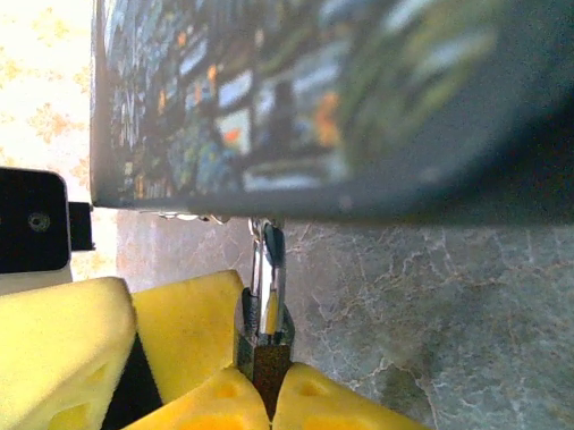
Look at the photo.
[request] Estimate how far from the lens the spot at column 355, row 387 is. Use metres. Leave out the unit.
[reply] 0.141
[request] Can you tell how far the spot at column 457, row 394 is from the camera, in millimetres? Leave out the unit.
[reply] 106
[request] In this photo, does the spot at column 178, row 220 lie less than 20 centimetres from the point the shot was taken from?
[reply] no
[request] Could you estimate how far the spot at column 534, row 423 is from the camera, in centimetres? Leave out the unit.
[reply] 8.9
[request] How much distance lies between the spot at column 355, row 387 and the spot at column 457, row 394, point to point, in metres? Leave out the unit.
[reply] 0.041
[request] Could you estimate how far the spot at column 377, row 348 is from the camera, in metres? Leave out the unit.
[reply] 0.132
